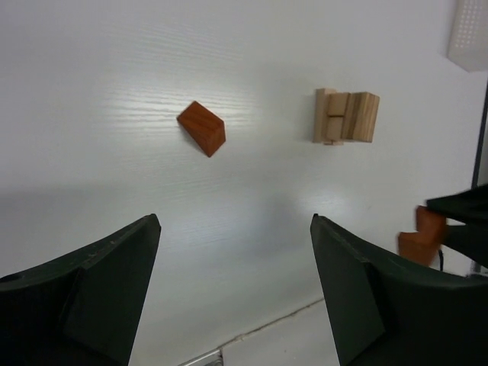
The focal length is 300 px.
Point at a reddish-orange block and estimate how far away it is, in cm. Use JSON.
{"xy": [202, 125], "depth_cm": 31.1}
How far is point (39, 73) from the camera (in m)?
0.241
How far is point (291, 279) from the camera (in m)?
0.454
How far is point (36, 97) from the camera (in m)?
0.242
